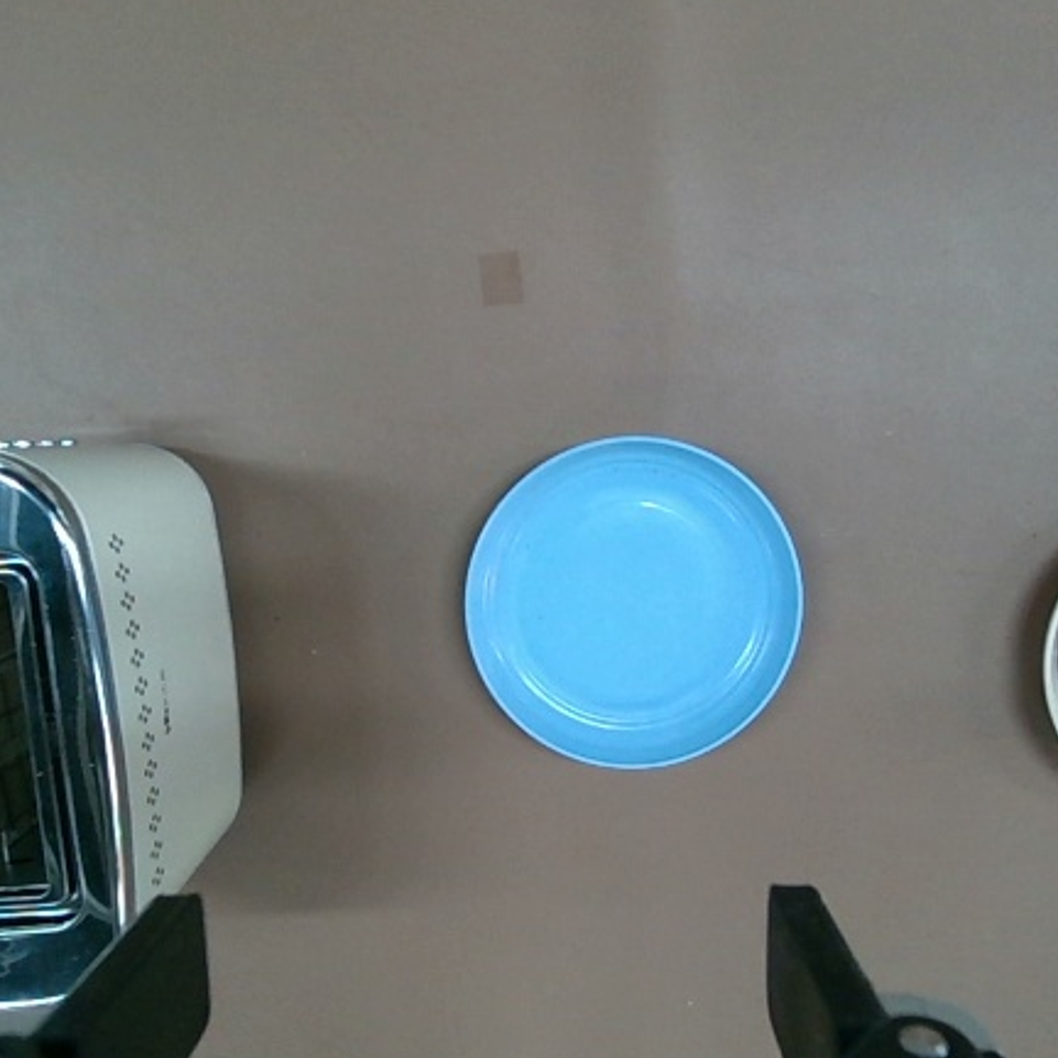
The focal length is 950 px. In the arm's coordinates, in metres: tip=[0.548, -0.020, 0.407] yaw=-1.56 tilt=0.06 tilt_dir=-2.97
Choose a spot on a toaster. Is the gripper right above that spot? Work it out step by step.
Toaster: at (42, 576)
Where the gripper would land: (531, 558)
Error right in the picture: about -0.199 m
Error up in the picture: about 0.023 m
Picture right, in the arm's axes = (cos(yaw), sin(yaw)) = (cos(-1.56), sin(-1.56)) = (0.011, -1.000)
Picture up, in the arm's axes = (-sin(yaw), cos(yaw)) = (1.000, 0.011)
Move = error right * picture right + error up * picture up = -0.199 * (0.011, -1.000) + 0.023 * (1.000, 0.011) = (0.021, 0.199) m
Target = tip + move = (0.548, -0.020) + (0.021, 0.199) = (0.569, 0.179) m
Length of the move = sqrt(0.021^2 + 0.199^2) = 0.200 m
Lined up (within 0.02 m)? 0.200 >= 0.02, so no
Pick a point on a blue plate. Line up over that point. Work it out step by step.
Blue plate: at (635, 608)
Where the gripper would land: (531, 558)
Error right in the picture: about 0.062 m
Error up in the picture: about -0.032 m
Picture right, in the arm's axes = (cos(yaw), sin(yaw)) = (cos(-1.56), sin(-1.56)) = (0.011, -1.000)
Picture up, in the arm's axes = (-sin(yaw), cos(yaw)) = (1.000, 0.011)
Move = error right * picture right + error up * picture up = 0.062 * (0.011, -1.000) + (-0.032) * (1.000, 0.011) = (-0.031, -0.062) m
Target = tip + move = (0.548, -0.020) + (-0.031, -0.062) = (0.517, -0.082) m
Length of the move = sqrt((-0.031)^2 + (-0.062)^2) = 0.069 m
Lined up already (within 0.02 m)? 0.069 >= 0.02, so no
